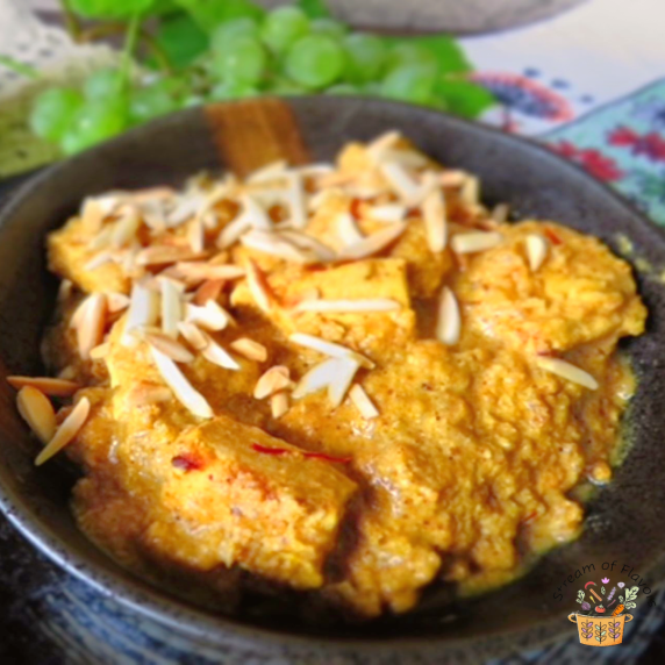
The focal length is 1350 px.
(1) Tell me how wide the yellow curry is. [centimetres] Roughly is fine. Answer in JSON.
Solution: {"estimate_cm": 12}
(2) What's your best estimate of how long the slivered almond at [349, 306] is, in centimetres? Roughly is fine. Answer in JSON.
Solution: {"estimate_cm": 2}
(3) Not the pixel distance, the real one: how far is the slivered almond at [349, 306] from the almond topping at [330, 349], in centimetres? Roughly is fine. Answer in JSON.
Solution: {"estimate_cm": 1}
